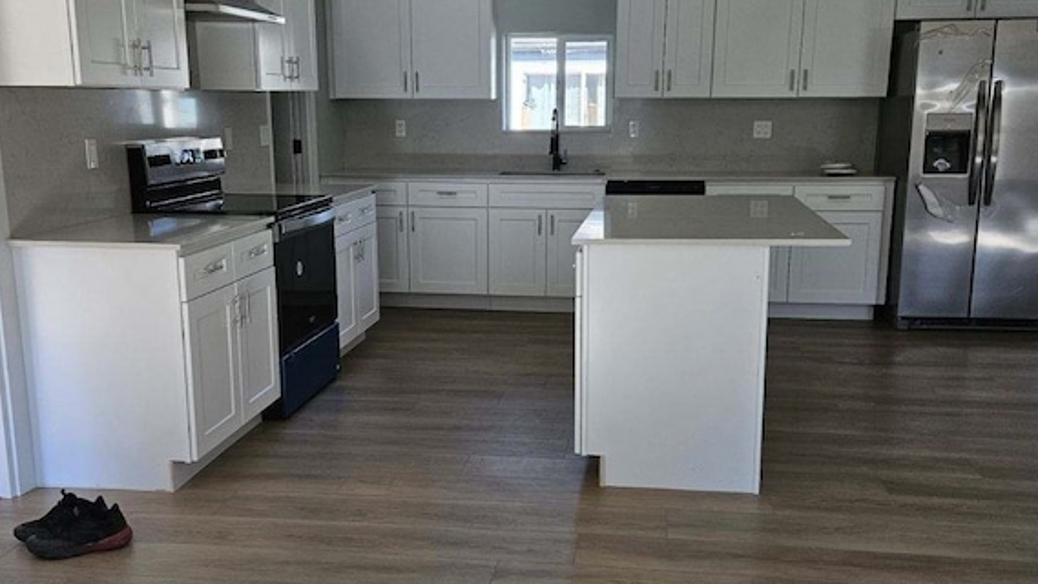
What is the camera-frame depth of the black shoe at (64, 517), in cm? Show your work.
Edges: (14, 537), (102, 497)
Real span across the view ≈ 29.4 cm
Span in pixels = √((102 − 14)² + (537 − 497)²) = 97 px
Focal length ≈ 960 px
Distance from the camera = focal length × real span / span in pixels = 960 × 29.4 / 97 = 291.0 cm
